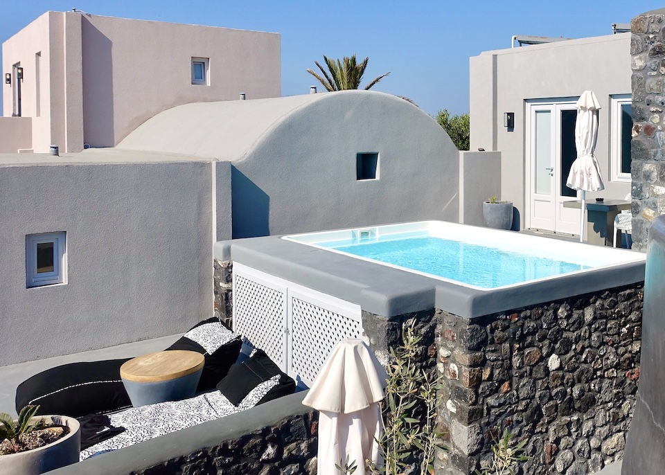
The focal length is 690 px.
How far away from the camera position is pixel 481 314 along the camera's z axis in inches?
244

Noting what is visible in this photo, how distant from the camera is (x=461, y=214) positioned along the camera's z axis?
1496cm

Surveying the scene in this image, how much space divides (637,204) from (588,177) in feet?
10.5

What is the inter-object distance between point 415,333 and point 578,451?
7.37ft

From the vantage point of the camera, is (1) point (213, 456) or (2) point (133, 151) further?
(2) point (133, 151)

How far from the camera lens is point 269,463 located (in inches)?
233

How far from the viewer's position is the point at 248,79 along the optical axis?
17812 mm

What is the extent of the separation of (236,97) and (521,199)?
24.6 ft

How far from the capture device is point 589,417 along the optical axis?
7156 mm

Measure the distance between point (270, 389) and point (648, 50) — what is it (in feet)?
21.0

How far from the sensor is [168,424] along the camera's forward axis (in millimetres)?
6602

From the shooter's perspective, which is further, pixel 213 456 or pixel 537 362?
pixel 537 362

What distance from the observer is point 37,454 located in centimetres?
508

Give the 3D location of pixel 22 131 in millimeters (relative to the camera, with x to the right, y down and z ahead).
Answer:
(-7548, -2589, 16859)

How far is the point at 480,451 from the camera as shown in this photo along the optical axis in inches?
249

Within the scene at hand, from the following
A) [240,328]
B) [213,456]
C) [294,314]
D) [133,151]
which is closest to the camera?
[213,456]

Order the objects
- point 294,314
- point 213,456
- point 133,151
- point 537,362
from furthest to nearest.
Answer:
point 133,151 → point 294,314 → point 537,362 → point 213,456

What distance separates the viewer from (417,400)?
6480 millimetres

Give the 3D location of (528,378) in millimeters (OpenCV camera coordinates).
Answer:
(1872, 1349, 6625)

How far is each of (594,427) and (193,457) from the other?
4.21 metres

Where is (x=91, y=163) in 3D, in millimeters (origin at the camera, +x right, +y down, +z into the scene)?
(-3282, -1003, 9414)

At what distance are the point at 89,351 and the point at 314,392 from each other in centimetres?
553

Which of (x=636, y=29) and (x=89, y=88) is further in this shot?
(x=89, y=88)
